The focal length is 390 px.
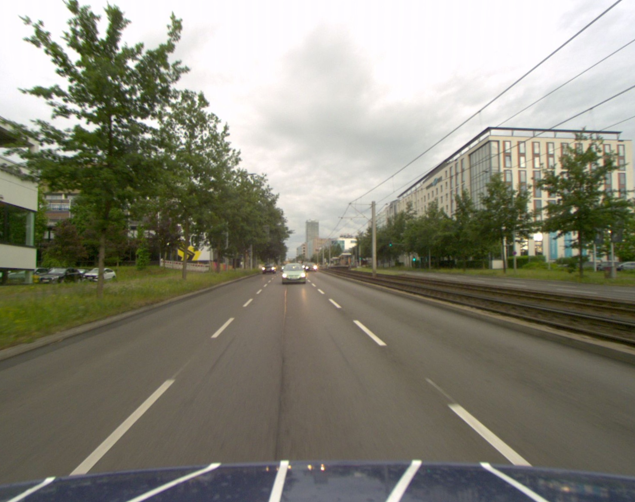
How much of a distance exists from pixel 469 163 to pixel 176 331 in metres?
83.3

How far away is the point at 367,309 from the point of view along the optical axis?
1327 centimetres

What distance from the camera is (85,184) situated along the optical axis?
555 inches

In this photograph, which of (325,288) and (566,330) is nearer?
(566,330)

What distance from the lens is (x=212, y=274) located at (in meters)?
33.8

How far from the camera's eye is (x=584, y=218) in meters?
33.8

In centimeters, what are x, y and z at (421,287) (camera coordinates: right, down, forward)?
(605, 220, 2393)

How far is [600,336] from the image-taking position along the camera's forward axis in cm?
906

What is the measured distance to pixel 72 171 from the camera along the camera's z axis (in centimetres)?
1122

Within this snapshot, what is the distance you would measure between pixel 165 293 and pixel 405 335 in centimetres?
1194

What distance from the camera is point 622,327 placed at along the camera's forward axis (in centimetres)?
983

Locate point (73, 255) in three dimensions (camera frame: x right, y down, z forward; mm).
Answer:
(-23940, 481, 36190)

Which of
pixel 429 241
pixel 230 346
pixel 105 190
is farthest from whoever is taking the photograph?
pixel 429 241

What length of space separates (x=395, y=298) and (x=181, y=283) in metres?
12.4

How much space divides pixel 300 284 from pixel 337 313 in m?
15.4

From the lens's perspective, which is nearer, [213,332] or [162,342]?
[162,342]

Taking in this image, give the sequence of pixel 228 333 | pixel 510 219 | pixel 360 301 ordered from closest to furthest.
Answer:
pixel 228 333 → pixel 360 301 → pixel 510 219

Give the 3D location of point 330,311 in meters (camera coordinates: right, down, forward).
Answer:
(0.36, 2.01, 12.87)

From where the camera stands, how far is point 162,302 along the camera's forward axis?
15004 millimetres

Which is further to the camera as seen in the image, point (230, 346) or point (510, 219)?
point (510, 219)

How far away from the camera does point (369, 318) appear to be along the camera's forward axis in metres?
11.0

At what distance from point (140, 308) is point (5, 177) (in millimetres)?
17481

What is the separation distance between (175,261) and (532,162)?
65335mm
